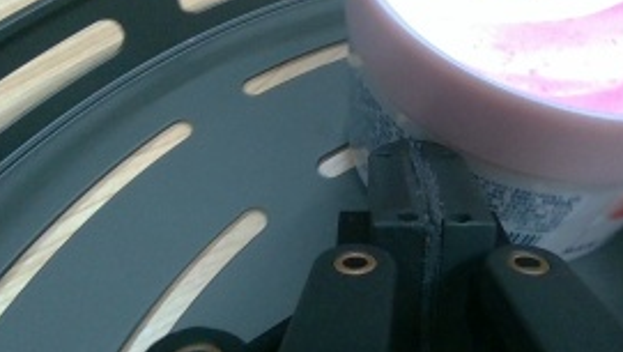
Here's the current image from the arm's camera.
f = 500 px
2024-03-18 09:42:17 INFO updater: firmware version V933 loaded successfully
> Given the point at (x=111, y=215) and the tub at (x=594, y=19), return the one closer to the camera.
tub
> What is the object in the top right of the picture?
It is a round, pinkish tub or cup with printing on its side.
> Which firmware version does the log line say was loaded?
V933
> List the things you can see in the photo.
A black gripper, a pinkish tub with printing on its side, a dark grey slotted surface, and light wood beneath it.
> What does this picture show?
A dark robot gripper is up against a pinkish round tub on a dark grey slotted surface, with light wood showing through the slots.
> distance from camera to the spot at pixel (x=81, y=178) in inches? A rough figure will do.
6
> please estimate depth for the spot at pixel (x=263, y=28)
Report lengths in inches. A rough figure will do.
7
> The spot at pixel (x=72, y=240) or the spot at pixel (x=456, y=134): which one is nearer the camera?
spot at pixel (x=456, y=134)
